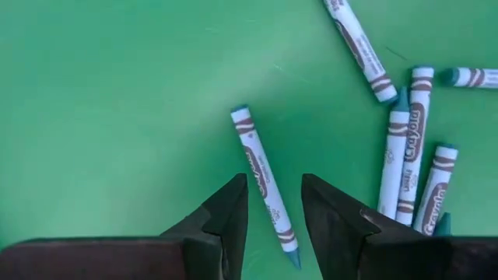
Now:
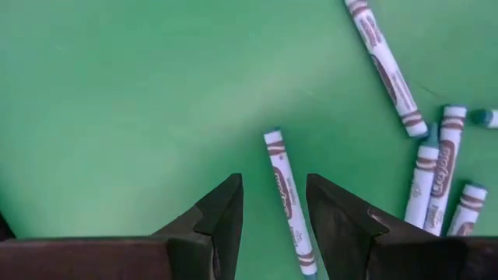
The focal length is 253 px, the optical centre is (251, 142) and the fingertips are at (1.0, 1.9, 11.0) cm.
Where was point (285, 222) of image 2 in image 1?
[262, 201]
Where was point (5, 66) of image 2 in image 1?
out of view
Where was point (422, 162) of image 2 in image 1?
[393, 127]
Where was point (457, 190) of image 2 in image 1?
[429, 152]
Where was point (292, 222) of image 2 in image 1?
[269, 201]
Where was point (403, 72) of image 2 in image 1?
[368, 36]
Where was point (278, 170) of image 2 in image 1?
[249, 149]
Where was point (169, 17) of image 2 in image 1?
out of view
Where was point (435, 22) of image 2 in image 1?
out of view
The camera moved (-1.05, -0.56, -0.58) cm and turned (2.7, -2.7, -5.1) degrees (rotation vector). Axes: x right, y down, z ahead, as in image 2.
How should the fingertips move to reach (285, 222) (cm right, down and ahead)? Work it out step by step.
Same point in image 1: (262, 201)
Lens distortion: small
Without the rotation = (262, 201) rotated by (-2.7, 2.7, 5.1) degrees = (268, 215)
Disparity in x = 268 - 285 = -17 px
Pixels from centre = 268 - 251 = 17 px
Depth = (focal length * move right - pixels from centre * move ahead) / disparity = (253 * (-1.05) - 17 * (-0.58)) / (-17) = (-265.65 - (-9.86)) / (-17) = -255.79 / (-17) = 15.0 cm
Right of the camera = (x - centre x) * depth / focal length = (285 - 251) * 15.0 / 253 = 2.0 cm
Down from the camera = (y - centre y) * depth / focal length = (222 - 142) * 15.0 / 253 = 4.7 cm
From the fingertips = (right, down, depth) - fingertips = (2.0, 4.7, 15.0) - (1.0, 1.9, 11.0) = (1.0, 2.8, 4.0) cm
Would the fingertips close on that exact spot? no
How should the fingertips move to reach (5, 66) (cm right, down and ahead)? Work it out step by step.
Same point in image 1: out of view, so can't triangulate
Estimated depth: about 16.7 cm
Right of the camera: about -16.5 cm
Down from the camera: about -5.1 cm
From the fingertips = (right, down, depth) - fingertips = (-16.5, -5.1, 16.7) - (1.0, 1.9, 11.0) = (-17.5, -7.0, 5.7) cm
Would the fingertips close on that exact spot? no
